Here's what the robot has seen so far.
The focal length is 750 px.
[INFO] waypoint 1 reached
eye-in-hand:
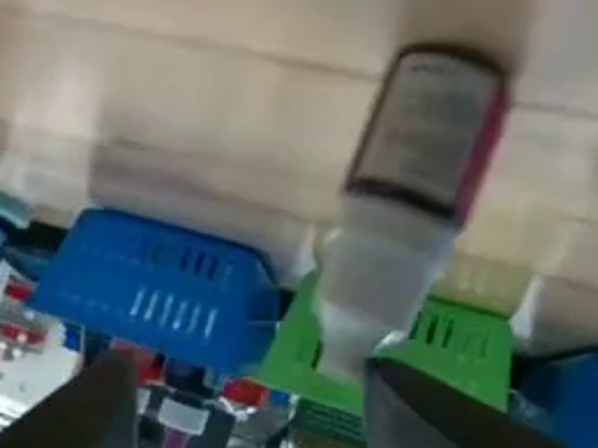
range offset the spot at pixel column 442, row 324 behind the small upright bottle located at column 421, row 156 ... 219 mm
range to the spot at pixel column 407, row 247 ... 112 mm
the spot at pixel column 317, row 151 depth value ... 176 mm
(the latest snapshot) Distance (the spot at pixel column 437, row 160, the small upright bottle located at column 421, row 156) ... 2 mm
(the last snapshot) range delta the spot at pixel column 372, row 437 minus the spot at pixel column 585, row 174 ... -43 mm
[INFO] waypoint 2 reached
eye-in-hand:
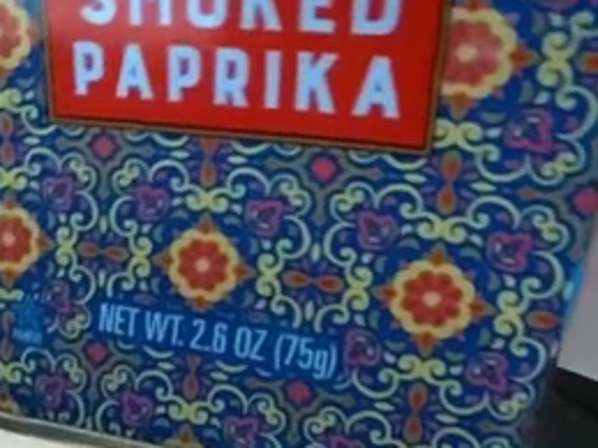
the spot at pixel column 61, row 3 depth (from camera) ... 70 mm
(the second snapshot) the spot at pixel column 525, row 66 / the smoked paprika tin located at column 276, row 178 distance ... 24 mm
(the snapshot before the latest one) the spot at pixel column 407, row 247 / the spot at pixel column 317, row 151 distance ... 69 mm
